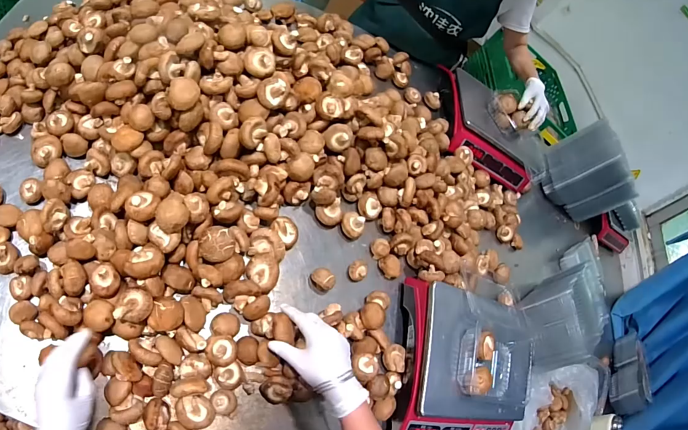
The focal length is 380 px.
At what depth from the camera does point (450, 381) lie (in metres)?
0.564

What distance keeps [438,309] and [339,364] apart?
0.221 m

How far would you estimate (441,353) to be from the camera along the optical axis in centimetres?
57.6

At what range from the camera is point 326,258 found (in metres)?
0.660

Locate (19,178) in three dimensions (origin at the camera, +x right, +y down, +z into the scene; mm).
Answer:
(-521, -73, 451)

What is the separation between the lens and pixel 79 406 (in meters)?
0.294

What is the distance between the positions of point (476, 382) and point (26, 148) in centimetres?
84.7

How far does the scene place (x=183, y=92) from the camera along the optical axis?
0.497m

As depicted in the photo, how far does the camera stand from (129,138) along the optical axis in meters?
0.495

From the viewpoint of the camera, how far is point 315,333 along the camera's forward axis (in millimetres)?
468

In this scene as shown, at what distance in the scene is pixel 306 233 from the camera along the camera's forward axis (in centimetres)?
66.5

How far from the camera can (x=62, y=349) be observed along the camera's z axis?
317 millimetres

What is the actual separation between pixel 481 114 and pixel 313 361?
80.0cm

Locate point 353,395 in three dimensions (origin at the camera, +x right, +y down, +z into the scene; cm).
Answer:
(2.0, 21.7, 42.7)

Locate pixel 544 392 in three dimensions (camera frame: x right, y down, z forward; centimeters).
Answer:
(49.4, 38.6, 73.0)

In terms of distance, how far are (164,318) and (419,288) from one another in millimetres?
421

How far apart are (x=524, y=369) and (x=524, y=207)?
2.111 ft
